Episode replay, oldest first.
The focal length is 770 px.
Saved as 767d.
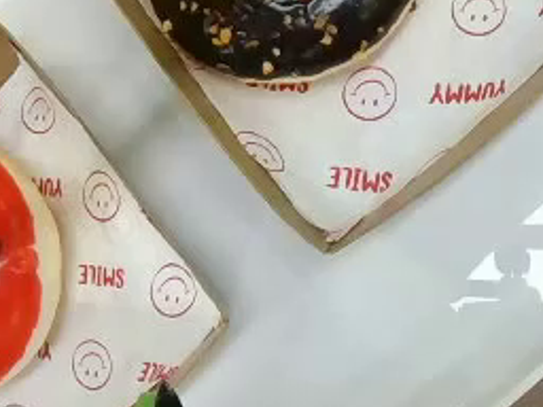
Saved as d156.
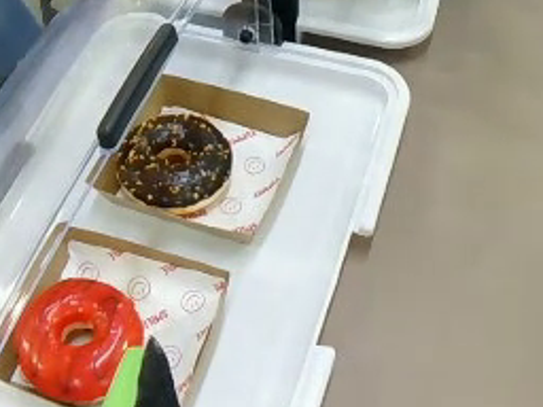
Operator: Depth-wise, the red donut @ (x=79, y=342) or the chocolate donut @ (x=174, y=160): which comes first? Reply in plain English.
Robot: Between the red donut @ (x=79, y=342) and the chocolate donut @ (x=174, y=160), the lens is nearest to the red donut.
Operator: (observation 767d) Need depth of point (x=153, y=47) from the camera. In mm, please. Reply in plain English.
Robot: Measured from the camera, point (x=153, y=47) is 236 millimeters away.
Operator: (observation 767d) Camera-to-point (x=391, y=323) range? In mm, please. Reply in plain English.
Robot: Measured from the camera, point (x=391, y=323) is 238 millimeters away.
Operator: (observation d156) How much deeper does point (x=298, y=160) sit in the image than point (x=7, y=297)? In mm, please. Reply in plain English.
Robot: Depth-wise, point (x=298, y=160) exceeds point (x=7, y=297) by 253 millimeters.
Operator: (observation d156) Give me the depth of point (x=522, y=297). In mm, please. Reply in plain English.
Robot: The camera depth at point (x=522, y=297) is 567 millimeters.
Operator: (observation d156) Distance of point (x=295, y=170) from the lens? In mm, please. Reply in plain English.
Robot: The distance between the lens and point (x=295, y=170) is 631 millimeters.
